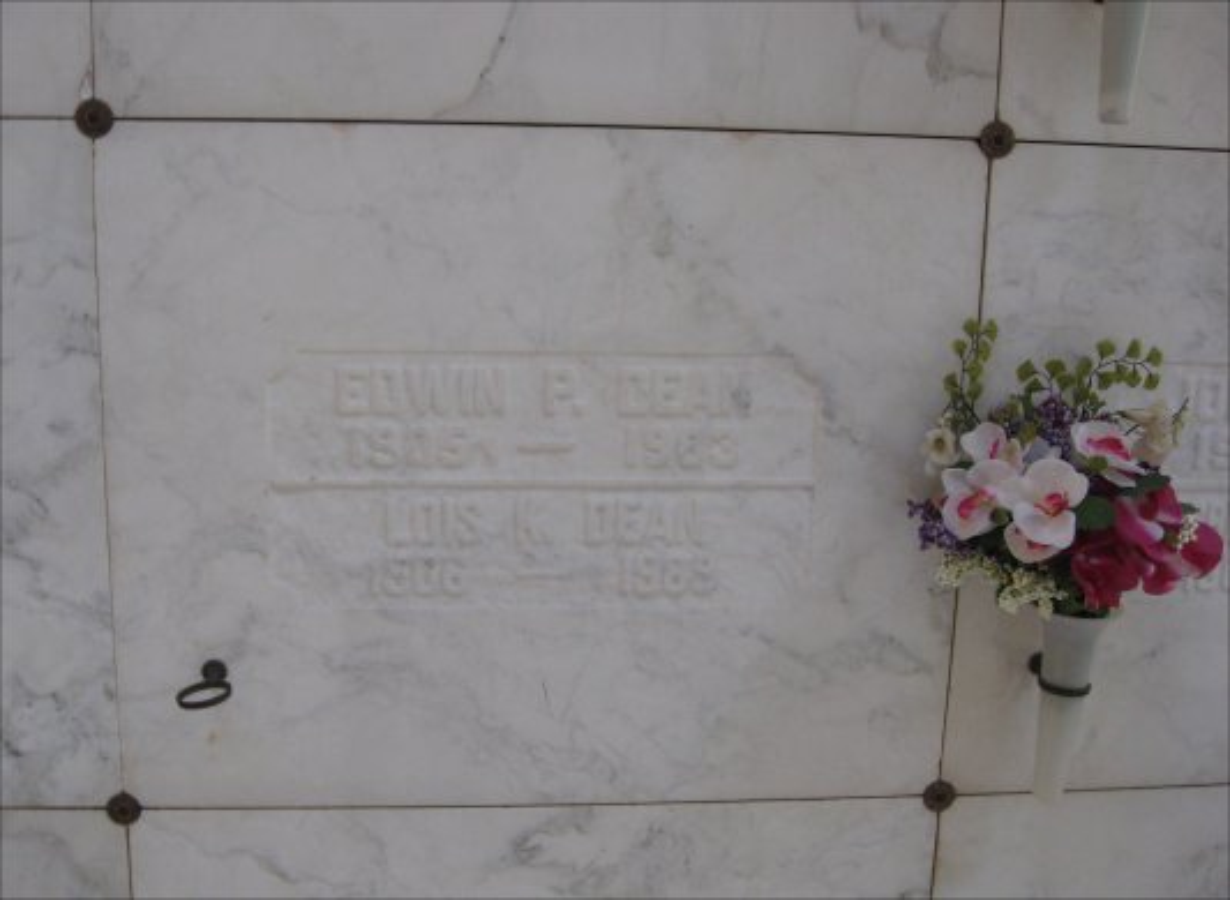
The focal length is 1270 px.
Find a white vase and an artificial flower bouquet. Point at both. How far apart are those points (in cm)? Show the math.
White vase: at (1062, 698), depth: about 125.7 cm
Artificial flower bouquet: at (1060, 483), depth: about 115.8 cm
Difference across the image: about 21.8 cm
Depth difference = 125.7 - 115.8 = 9.9 cm
Straight-line distance = sqrt(difference across the image^2 + depth difference^2) = sqrt(21.8^2 + 9.9^2) = 23.9 cm
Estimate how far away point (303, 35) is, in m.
1.232
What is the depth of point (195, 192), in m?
1.245
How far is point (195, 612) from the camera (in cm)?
129.3
